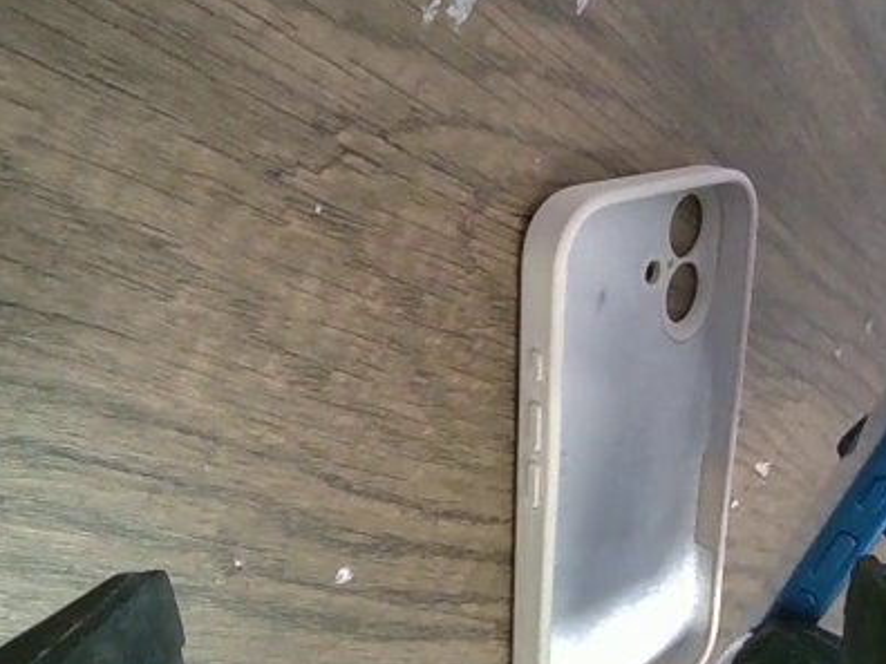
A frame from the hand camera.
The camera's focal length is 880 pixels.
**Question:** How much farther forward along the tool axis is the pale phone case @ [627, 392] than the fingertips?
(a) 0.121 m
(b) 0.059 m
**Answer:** a

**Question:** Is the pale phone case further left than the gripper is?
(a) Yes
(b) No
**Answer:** b

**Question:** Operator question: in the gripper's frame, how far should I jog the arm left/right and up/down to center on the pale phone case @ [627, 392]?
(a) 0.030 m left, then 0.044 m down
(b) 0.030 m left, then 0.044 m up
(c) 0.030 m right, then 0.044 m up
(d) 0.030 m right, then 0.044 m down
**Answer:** d

